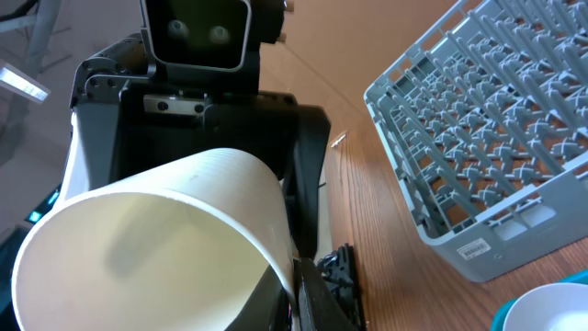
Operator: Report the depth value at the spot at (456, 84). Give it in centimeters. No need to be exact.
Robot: about 60 cm
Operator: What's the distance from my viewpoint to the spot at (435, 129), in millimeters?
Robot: about 586 mm
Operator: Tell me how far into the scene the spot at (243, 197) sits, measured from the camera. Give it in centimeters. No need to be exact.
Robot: about 8 cm
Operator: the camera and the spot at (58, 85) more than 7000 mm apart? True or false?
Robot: false
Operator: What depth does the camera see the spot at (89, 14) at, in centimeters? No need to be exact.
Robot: about 342 cm
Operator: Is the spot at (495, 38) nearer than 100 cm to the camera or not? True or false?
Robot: true
